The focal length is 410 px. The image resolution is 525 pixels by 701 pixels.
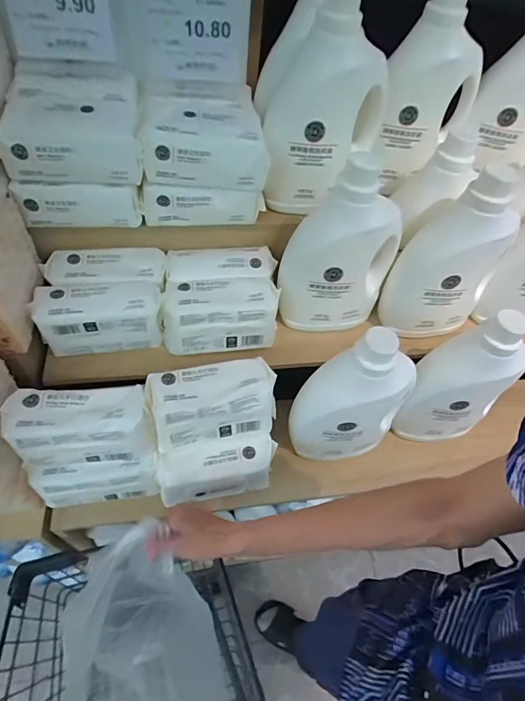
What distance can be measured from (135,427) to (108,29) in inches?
24.00

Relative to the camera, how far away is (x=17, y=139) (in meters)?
0.560

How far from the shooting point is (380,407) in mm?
625

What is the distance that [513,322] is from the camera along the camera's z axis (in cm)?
60.4

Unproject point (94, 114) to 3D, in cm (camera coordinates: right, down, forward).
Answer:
(-24.0, -33.6, 58.9)

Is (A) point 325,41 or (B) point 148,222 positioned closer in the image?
(A) point 325,41

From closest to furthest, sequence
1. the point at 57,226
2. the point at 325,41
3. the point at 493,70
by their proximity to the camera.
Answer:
the point at 325,41 < the point at 57,226 < the point at 493,70

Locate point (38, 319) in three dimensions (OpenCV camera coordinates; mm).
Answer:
(-338, -47, 624)

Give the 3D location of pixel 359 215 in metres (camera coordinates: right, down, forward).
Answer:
(0.139, -0.194, 0.593)

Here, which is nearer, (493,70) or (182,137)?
(182,137)

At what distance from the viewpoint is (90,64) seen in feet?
2.197

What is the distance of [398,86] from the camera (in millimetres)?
724

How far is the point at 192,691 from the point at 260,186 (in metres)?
0.908

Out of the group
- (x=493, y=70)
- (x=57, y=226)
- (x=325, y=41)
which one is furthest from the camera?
(x=493, y=70)

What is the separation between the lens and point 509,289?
0.755 metres

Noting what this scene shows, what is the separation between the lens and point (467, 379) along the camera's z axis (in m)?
0.651

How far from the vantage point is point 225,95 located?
2.253ft

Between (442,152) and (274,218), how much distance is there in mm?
289

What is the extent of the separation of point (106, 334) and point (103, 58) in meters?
0.445

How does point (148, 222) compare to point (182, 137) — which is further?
point (148, 222)

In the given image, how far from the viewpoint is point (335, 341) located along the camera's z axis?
787 millimetres

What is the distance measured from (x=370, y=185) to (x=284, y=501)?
548mm

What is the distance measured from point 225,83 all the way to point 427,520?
2.337ft
